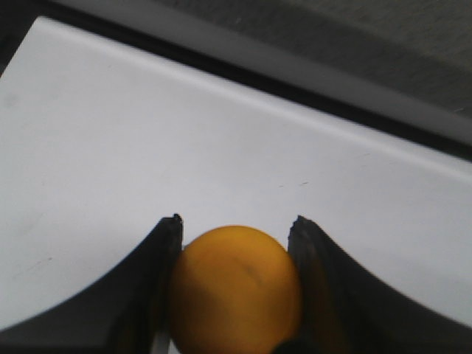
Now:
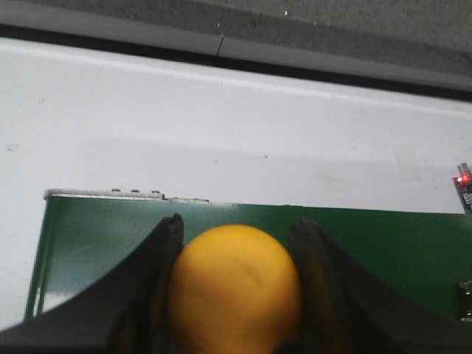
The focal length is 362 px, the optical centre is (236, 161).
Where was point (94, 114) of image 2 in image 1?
[360, 216]
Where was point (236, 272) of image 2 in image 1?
moved
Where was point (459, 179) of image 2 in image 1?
out of view
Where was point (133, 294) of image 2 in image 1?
on the gripper
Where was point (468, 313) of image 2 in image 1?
out of view
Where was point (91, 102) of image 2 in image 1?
[357, 198]
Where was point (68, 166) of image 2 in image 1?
hidden
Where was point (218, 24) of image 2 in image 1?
out of view
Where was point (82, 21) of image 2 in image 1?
[371, 101]
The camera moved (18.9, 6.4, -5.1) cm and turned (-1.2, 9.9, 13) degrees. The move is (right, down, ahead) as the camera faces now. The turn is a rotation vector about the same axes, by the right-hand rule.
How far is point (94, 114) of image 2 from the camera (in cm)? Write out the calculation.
Same point in image 1: (360, 216)
Lens distortion: small
Without the rotation = (360, 216) rotated by (1.2, -9.9, -13) degrees = (301, 185)
Shift in x = 301 - 94 = 207 px
Pixels from centre = 301 - 236 = 65 px
Depth = (focal length * move right - pixels from centre * move ahead) / shift = (362 * 18.9 - 65 * (-5.1)) / 207 = (6841.8 - (-331.5)) / 207 = 7173.3 / 207 = 34.7 cm
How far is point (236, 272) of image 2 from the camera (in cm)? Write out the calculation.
Same point in image 1: it moved, so can't triangulate
Estimated depth: about 9.2 cm
